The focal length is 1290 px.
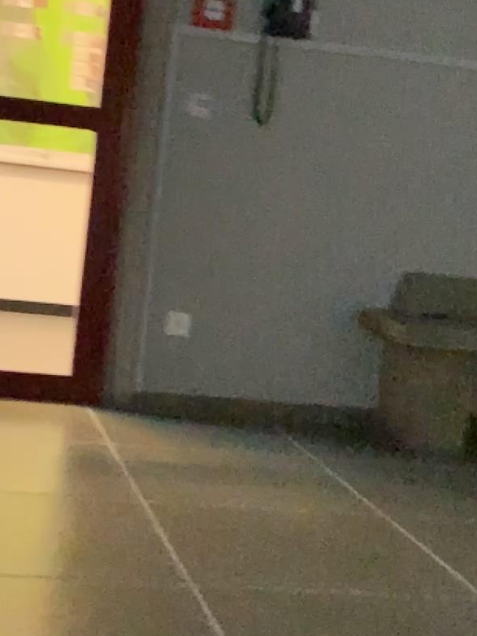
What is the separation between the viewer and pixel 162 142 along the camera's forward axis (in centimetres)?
471

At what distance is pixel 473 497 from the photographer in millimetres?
4021

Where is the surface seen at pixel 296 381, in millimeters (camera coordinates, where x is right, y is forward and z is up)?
(219, 4927, -238)

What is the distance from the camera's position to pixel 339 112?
4.85 metres

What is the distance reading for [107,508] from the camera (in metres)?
3.34

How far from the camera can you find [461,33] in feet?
16.1

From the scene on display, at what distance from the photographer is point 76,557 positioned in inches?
114

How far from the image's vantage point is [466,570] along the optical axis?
10.5ft

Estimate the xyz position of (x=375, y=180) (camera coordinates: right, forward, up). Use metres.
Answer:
(0.52, 4.91, 0.52)

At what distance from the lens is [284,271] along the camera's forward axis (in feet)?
16.0

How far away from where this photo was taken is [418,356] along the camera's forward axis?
462 cm
